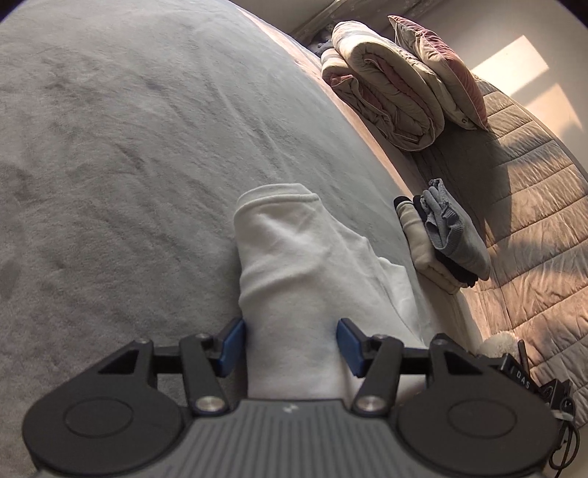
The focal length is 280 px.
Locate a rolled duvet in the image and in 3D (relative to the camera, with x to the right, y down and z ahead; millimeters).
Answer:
[386,99], at (346, -567, 817)

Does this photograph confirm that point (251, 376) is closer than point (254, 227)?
Yes

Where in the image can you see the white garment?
(294, 265)

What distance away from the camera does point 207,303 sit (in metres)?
0.162

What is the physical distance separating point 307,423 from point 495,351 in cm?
63.1

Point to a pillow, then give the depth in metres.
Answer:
(441, 70), 0.700 metres

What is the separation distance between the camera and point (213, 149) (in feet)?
0.775

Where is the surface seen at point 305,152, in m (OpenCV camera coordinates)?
(0.022, -0.148, 0.361)

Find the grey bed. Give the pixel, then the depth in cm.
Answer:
(110, 147), 15.7 cm

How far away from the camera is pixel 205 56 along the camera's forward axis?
326 mm

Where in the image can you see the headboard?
[533, 221]

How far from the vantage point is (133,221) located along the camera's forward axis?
15.0cm

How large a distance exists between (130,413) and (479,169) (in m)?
1.160

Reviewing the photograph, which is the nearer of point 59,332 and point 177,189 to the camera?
point 59,332

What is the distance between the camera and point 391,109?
0.846 m

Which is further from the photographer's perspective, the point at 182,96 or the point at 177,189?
the point at 182,96

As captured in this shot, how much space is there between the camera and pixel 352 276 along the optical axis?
0.613 feet

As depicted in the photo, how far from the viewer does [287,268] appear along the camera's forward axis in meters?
0.155

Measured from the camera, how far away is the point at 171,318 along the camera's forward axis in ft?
0.463

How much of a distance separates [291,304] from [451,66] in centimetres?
101.8

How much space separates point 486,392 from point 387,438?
0.112ft

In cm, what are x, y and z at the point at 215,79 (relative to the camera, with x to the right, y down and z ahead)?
(-9.9, -24.4, 30.5)
